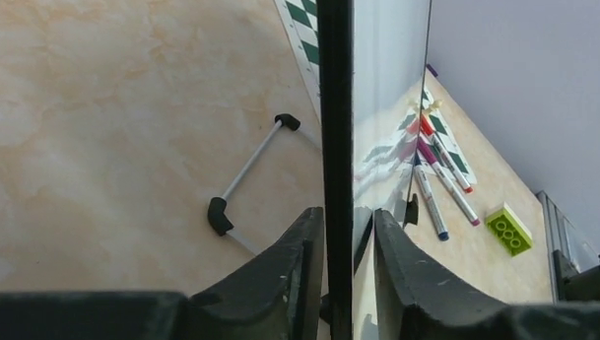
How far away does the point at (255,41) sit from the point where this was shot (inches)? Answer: approximately 17.7 inches
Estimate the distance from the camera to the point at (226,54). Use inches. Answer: approximately 15.8 inches
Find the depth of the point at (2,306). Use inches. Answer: approximately 1.5 inches
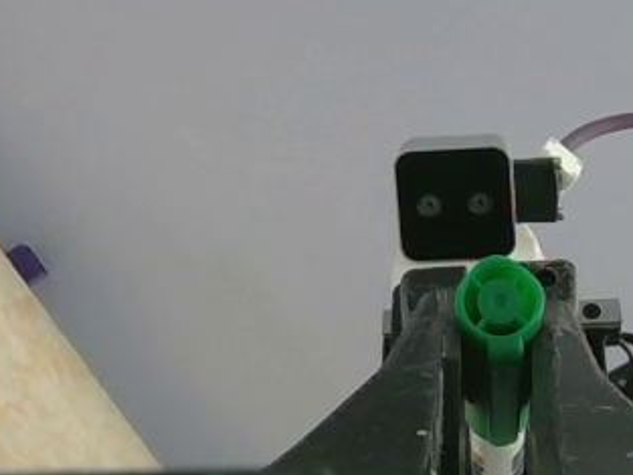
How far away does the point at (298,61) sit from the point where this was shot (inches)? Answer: approximately 31.5 inches
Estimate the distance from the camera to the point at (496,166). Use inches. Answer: approximately 12.1 inches
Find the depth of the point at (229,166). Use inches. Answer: approximately 32.2 inches
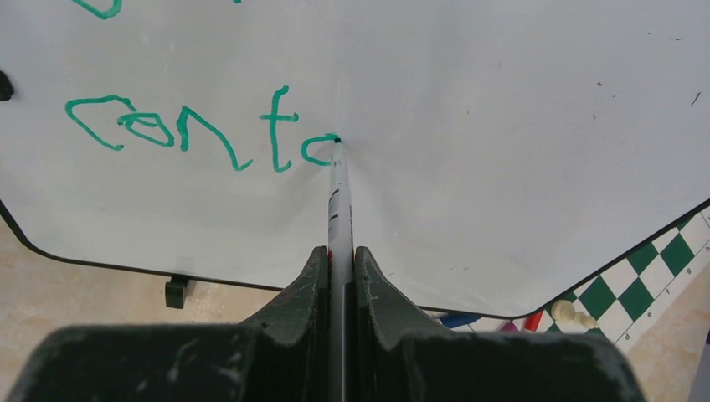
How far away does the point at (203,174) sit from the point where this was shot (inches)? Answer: approximately 7.9 inches
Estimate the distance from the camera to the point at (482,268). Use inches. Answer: approximately 10.9 inches
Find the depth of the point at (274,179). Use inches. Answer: approximately 8.0 inches
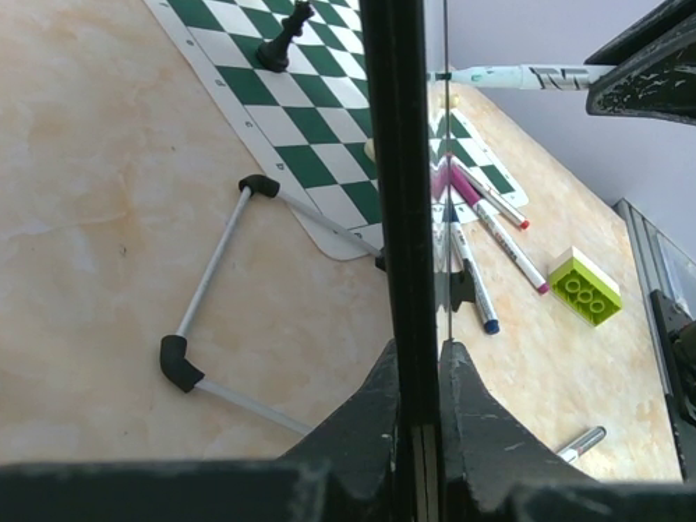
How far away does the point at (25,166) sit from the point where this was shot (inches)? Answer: approximately 11.3 inches
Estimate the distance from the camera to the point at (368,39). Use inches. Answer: approximately 2.5 inches
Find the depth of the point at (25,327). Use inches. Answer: approximately 9.5 inches
